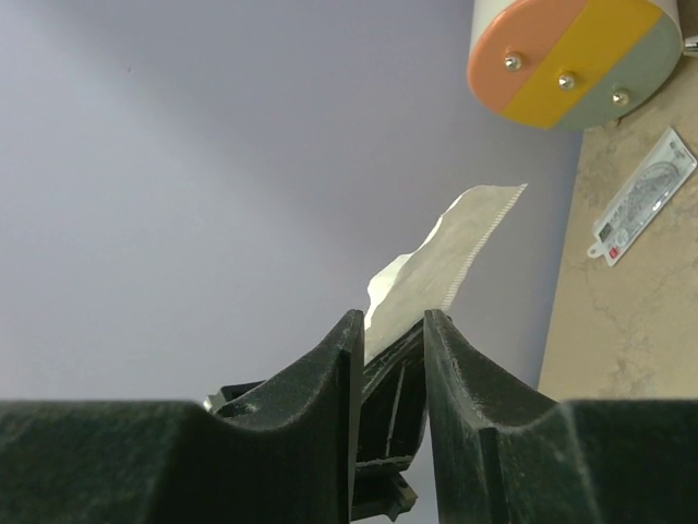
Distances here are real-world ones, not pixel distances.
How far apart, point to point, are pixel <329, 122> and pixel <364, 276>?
242 mm
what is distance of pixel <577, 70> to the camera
545 mm
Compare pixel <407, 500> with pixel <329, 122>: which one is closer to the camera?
pixel <407, 500>
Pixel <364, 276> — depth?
747 mm
